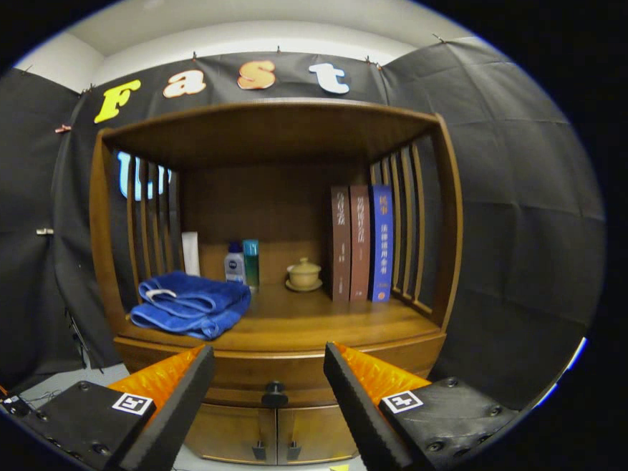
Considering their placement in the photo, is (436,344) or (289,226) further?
(289,226)

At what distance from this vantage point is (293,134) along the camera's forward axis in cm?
38.6

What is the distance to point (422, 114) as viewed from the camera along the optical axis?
0.958ft

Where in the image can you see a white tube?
[191, 253]

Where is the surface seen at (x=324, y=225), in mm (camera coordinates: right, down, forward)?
(28, -32, 628)

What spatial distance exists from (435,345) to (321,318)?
20.9 cm

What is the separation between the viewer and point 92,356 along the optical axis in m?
0.71

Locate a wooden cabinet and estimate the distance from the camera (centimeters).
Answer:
[454,222], 30.3 centimeters

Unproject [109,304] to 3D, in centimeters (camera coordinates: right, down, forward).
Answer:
(-30.9, 11.9, 24.3)

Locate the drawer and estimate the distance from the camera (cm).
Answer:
[264, 378], 26.1 cm

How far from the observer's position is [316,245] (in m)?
0.63

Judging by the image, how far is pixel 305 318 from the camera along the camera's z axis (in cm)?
38.9

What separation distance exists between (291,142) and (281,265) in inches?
14.23

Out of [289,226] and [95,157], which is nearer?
[95,157]

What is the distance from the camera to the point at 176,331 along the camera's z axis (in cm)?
27.9

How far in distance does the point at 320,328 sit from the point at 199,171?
0.55 m

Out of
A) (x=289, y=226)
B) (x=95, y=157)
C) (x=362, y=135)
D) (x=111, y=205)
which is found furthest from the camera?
(x=111, y=205)

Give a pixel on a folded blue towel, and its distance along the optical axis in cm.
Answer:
(191, 304), 32.0 cm

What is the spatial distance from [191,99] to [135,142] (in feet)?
2.99

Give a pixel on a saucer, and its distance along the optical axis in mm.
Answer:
[303,288], 531 mm

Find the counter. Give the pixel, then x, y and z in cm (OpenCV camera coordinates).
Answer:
(321, 322), at (1.8, 16.7, 37.2)

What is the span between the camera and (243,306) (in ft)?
1.35

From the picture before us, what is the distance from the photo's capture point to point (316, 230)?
0.63 meters
